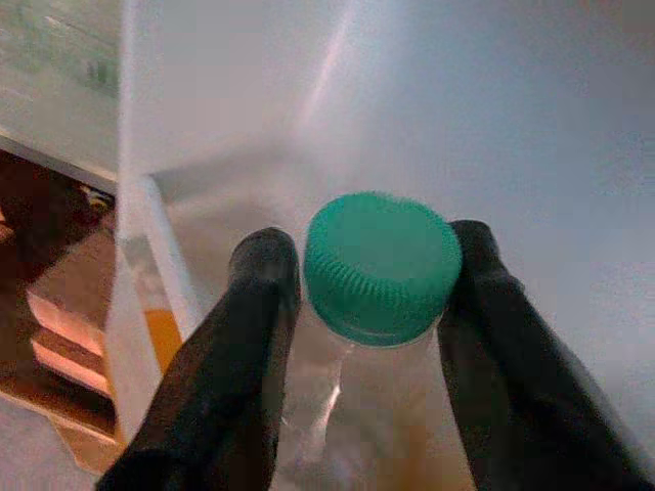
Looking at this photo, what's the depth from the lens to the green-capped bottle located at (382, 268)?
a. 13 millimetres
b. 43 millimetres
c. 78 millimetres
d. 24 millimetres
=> c. 78 millimetres
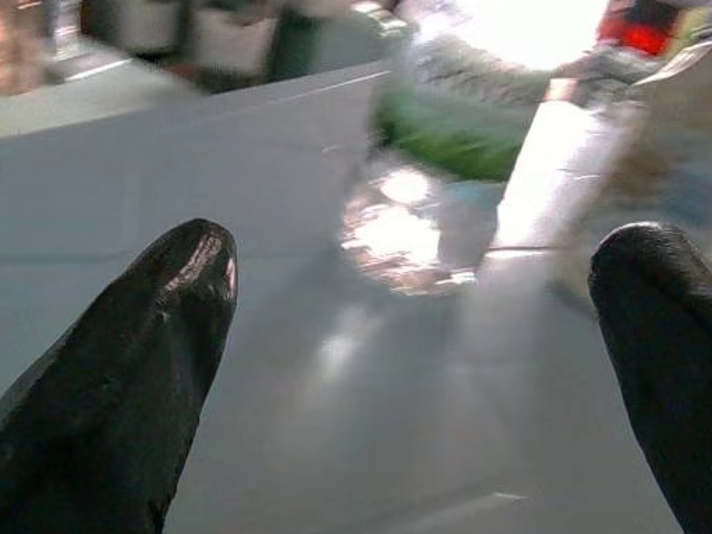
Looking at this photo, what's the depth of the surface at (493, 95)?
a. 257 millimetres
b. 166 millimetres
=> b. 166 millimetres
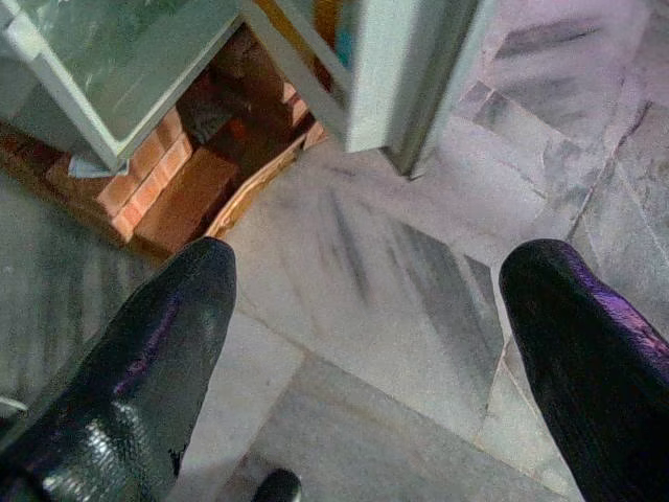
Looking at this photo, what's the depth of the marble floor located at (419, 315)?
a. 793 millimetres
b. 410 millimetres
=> a. 793 millimetres
